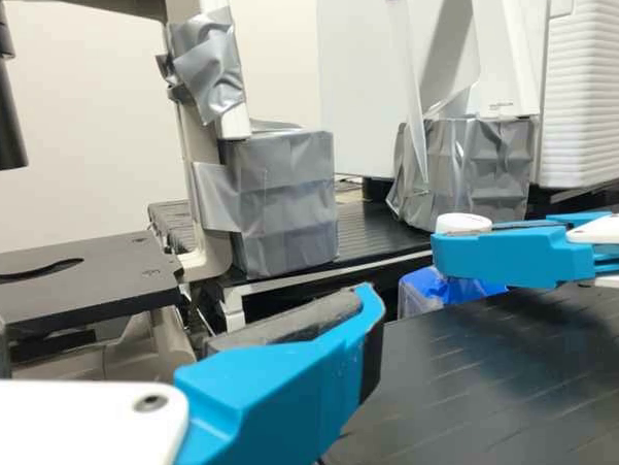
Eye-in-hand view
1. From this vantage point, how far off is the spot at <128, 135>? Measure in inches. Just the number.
40
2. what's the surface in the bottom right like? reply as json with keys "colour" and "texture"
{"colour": "black", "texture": "ridged"}
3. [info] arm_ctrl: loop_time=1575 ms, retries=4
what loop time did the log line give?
the loop time was 1575 ms.
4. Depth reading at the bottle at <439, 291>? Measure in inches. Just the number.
13
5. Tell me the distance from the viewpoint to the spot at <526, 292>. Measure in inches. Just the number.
12
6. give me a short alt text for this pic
gripper fingers near tape-wrapped blocks
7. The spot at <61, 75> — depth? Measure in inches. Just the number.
38
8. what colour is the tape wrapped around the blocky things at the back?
silver grey
